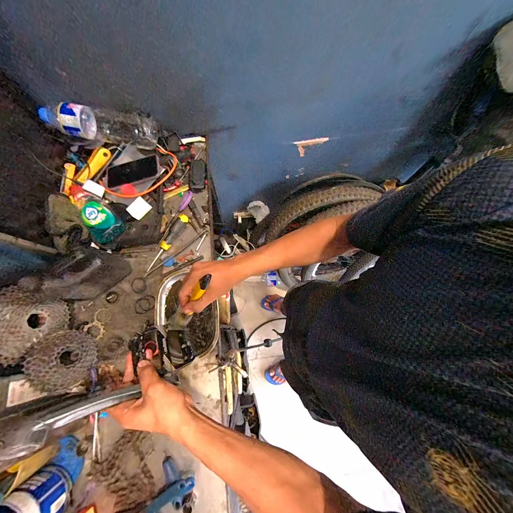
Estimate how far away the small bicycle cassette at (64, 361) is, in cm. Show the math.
Edges: (21, 363), (97, 363)
Physical span ≈ 16.8 cm
Span in the image = 97 - 21 = 76 px
Focal length ≈ 220 px
Depth = focal length · physical span / span in the image = 220 · 16.8 / 76 = 48.6 cm
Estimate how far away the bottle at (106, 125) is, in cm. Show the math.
Edges: (37, 115), (160, 132)
Physical span ≈ 33.2 cm
Span in the image = √((160 - 37)² + (132 - 115)²) = 124 px
Depth = focal length · physical span / span in the image = 220 · 33.2 / 124 = 58.9 cm
